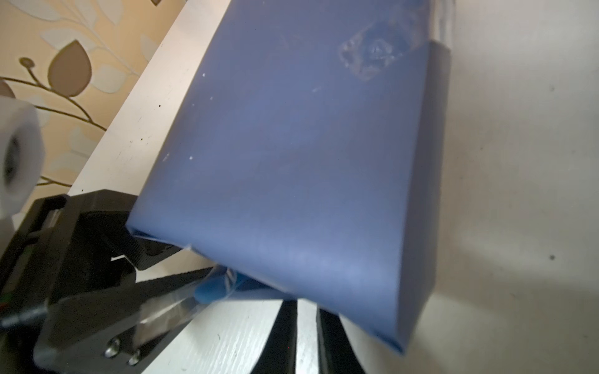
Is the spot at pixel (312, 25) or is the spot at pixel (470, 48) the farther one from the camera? I'd go with the spot at pixel (470, 48).
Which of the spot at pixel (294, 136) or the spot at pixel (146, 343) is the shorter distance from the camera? The spot at pixel (294, 136) is nearer the lens.
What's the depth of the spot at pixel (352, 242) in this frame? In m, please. 0.05 m, roughly.
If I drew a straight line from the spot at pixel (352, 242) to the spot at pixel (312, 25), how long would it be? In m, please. 0.09 m
